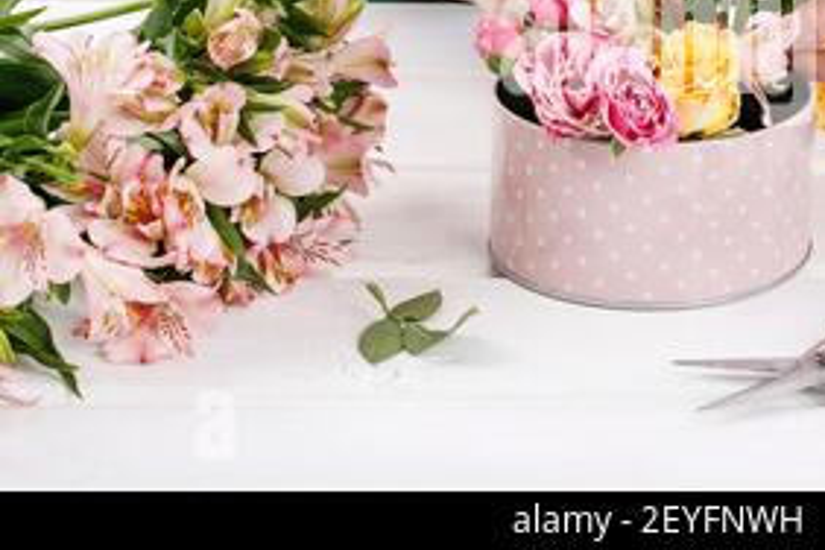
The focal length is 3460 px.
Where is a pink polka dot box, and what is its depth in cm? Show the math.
Location: (653, 212)
Edges: (492, 217), (808, 206)
Size in the image = sqrt((808 - 492)^2 + (217 - 206)^2) = 316 px
Actual size ≈ 13.4 cm
Distance from the camera = focal length * actual size / size in the image = 3460 * 13.4 / 316 = 146.7 cm
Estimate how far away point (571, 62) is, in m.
1.430
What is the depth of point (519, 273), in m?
1.499
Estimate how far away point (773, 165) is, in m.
1.468
